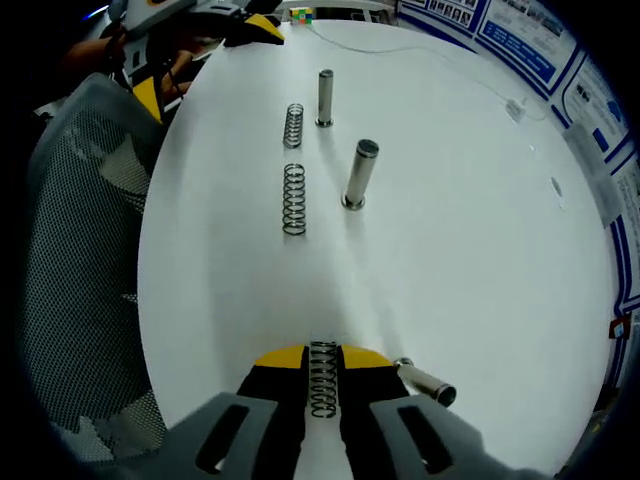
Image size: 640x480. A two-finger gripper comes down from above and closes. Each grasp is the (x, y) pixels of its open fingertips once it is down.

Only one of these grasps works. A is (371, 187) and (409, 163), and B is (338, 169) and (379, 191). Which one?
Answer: B

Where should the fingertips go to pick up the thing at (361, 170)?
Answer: [[334, 193], [381, 169]]

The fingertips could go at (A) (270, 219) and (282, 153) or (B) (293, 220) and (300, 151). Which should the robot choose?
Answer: B

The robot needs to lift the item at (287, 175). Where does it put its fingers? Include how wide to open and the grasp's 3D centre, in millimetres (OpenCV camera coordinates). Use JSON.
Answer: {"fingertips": [[288, 219], [292, 152]], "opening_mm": 61, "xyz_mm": [-25, -48, 150]}

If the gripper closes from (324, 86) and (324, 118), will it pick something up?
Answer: Yes

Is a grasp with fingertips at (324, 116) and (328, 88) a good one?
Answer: Yes

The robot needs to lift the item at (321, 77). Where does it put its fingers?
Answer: [[302, 96], [349, 106]]

